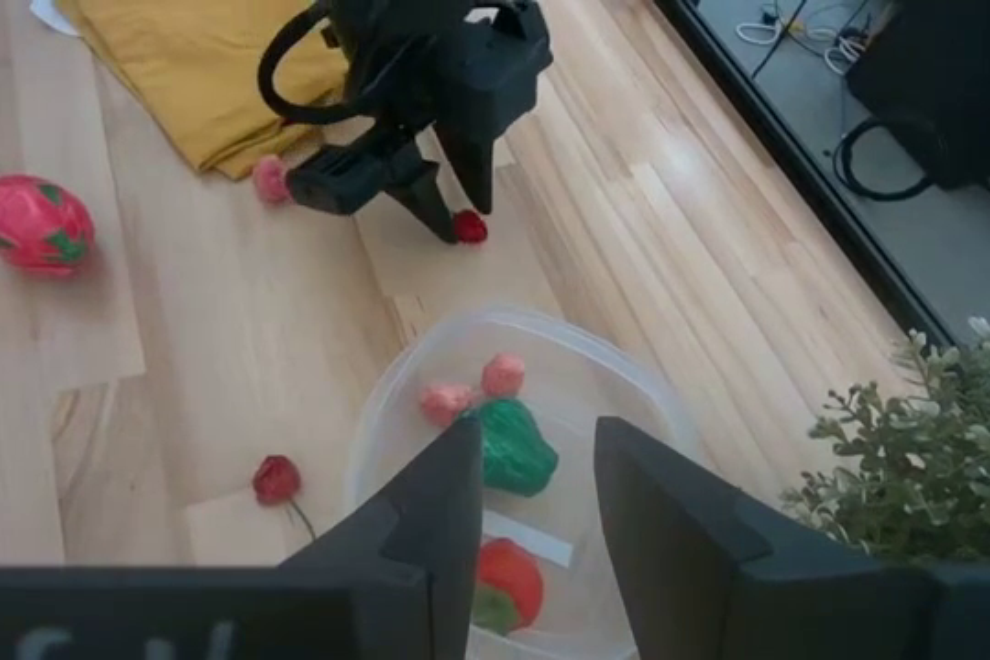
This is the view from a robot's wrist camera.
**Question:** fingertips—the bushy potted plant at [957, 488] distance in mm?
**Answer:** 202 mm

